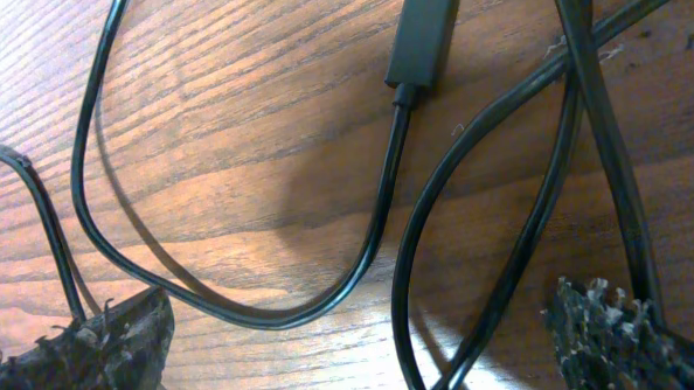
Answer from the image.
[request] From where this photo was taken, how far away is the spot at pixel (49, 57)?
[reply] 202 mm
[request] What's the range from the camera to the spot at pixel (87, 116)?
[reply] 181 mm
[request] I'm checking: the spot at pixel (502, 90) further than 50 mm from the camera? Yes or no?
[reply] yes
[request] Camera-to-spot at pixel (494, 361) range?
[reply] 103 mm
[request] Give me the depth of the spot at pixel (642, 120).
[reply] 89 mm
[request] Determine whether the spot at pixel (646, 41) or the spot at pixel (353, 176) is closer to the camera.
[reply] the spot at pixel (646, 41)
